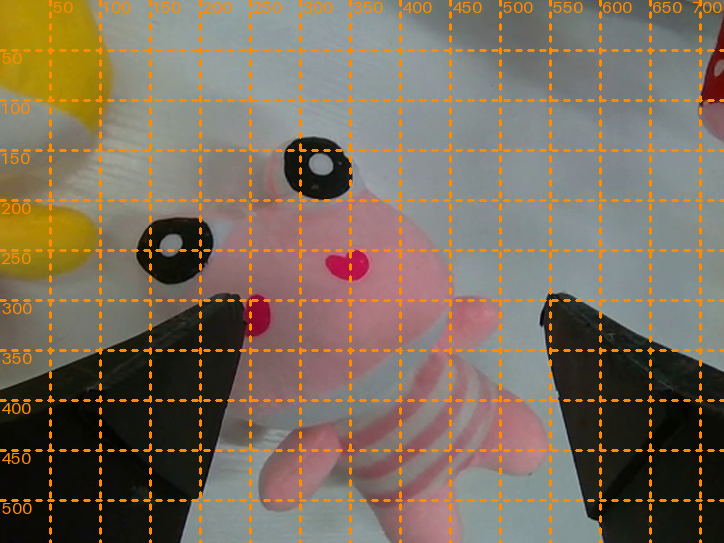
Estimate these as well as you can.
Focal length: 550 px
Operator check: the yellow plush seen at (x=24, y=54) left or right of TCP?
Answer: left
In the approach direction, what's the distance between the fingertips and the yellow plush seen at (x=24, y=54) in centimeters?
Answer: 6.4
